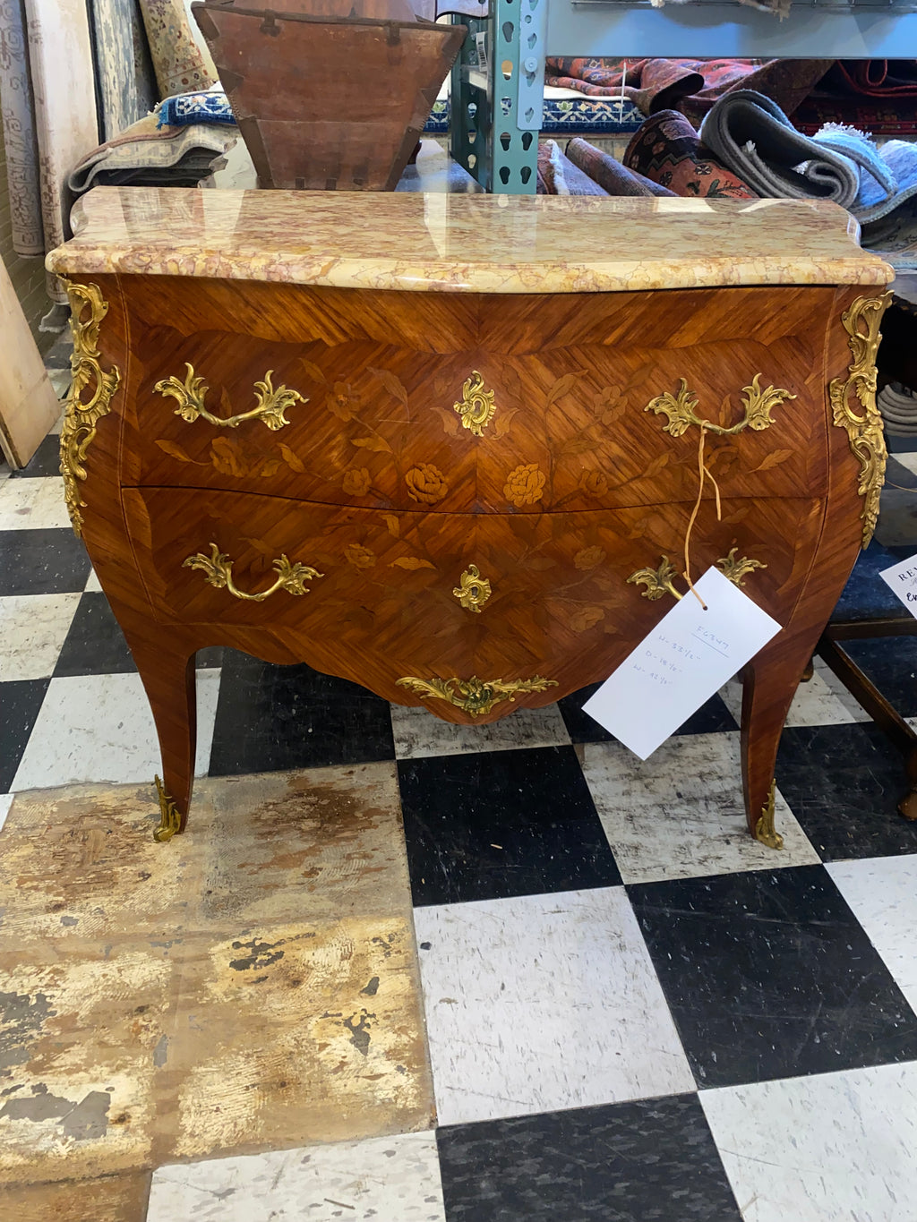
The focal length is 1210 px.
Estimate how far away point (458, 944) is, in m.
1.867
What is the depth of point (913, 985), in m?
1.810
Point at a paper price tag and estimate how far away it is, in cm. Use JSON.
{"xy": [681, 663], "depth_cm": 173.8}
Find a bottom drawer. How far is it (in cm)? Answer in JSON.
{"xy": [445, 581], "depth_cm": 169.9}
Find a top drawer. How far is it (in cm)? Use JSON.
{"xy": [484, 412], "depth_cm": 155.5}
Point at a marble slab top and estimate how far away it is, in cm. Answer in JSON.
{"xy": [462, 242], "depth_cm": 157.4}
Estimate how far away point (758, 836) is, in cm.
204.6
